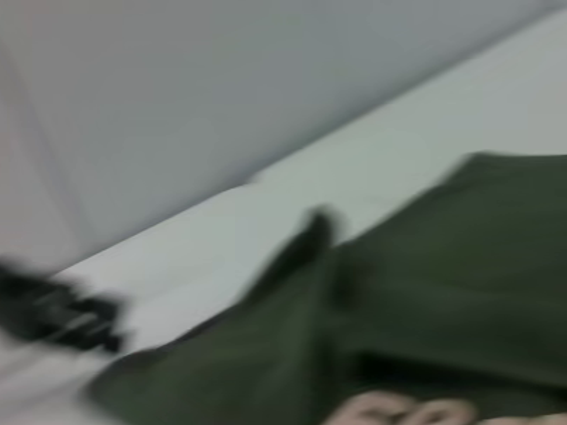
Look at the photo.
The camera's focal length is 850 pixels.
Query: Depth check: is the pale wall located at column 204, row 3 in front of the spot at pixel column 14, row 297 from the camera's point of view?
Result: nope
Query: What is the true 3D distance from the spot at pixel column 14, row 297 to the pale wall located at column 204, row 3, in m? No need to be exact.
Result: 0.44
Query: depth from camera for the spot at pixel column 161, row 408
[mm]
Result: 511
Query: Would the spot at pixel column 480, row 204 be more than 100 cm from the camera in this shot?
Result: nope
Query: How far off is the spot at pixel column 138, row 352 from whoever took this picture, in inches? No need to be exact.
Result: 24
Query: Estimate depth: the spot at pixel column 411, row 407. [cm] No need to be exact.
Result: 43
